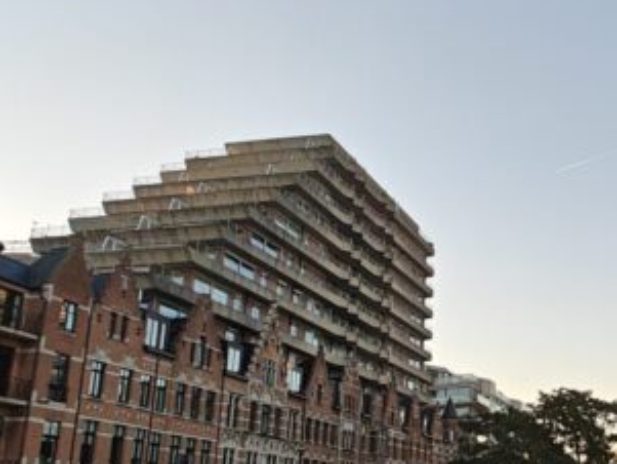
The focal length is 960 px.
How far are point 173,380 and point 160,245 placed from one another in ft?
58.5

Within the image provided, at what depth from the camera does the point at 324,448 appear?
3045 inches

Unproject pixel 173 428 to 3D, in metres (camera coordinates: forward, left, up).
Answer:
(56.42, 6.79, -10.64)

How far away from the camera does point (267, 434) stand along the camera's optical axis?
67.4 m

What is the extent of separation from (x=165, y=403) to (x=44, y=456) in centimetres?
928

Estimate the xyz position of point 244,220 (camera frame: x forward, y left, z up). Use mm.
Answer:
(77693, 4283, 888)

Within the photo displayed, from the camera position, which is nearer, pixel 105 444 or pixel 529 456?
pixel 105 444

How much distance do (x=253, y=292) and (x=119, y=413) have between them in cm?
2363

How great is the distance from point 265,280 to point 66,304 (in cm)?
2939

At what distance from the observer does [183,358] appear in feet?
190

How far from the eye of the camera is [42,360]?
155 ft

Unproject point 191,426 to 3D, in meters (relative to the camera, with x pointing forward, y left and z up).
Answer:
(58.23, 6.04, -10.92)

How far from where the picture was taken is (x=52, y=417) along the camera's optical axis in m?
47.8

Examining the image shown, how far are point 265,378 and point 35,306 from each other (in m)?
23.4

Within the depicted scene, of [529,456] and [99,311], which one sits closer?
[99,311]

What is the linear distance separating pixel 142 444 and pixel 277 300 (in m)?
24.7

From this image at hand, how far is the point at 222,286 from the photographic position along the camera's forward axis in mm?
71610

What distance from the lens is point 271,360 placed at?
6955 centimetres

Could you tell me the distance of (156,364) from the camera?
2181 inches

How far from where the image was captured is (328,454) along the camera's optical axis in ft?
256
